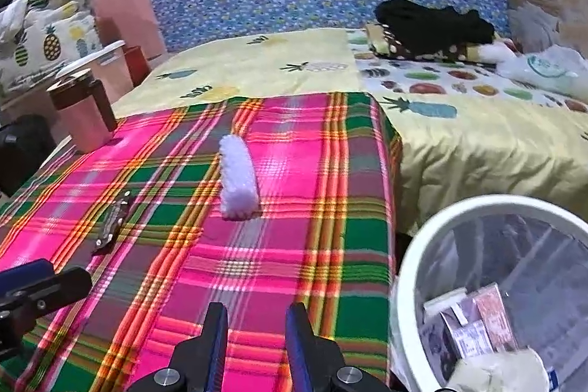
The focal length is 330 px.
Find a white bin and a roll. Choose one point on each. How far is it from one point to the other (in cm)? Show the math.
White bin: at (521, 332), depth ~ 25.2 cm
Roll: at (238, 183), depth ~ 28.6 cm
Gap across the image ~ 33.9 cm
Depth gap = 28.6 - 25.2 = 3.4 cm
Total distance = sqrt(gap across the image**2 + depth gap**2) = sqrt(33.9**2 + 3.4**2) = 34.1 cm
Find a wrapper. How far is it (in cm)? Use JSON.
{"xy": [111, 225], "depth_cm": 32.1}
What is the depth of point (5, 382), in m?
0.202
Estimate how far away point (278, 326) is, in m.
0.208
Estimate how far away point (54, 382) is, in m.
0.200
